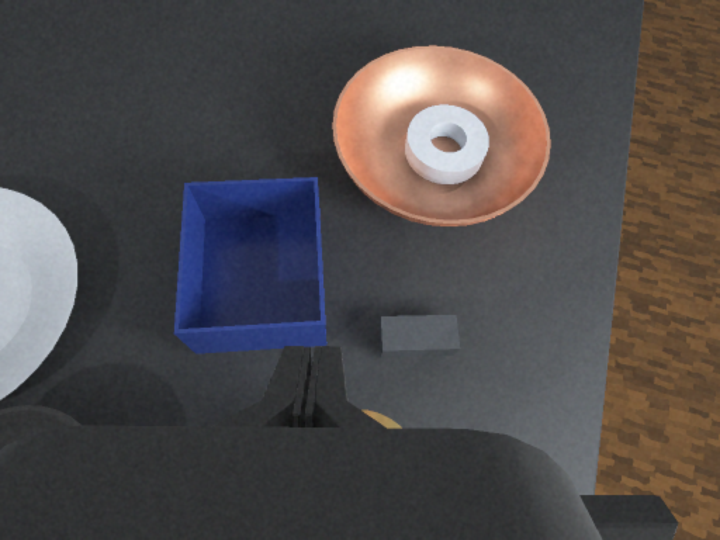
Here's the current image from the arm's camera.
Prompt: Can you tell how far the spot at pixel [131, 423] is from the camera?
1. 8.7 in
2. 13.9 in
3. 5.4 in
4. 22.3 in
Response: 2

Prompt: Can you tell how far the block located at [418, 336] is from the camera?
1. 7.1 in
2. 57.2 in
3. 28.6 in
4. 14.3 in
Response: 4

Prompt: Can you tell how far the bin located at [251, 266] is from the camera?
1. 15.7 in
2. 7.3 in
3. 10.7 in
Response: 1

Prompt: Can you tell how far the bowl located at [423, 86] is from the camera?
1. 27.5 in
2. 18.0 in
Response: 2

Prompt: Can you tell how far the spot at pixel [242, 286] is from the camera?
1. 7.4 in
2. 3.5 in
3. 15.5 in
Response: 3

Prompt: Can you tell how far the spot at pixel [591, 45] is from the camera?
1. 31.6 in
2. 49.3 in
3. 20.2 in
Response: 3

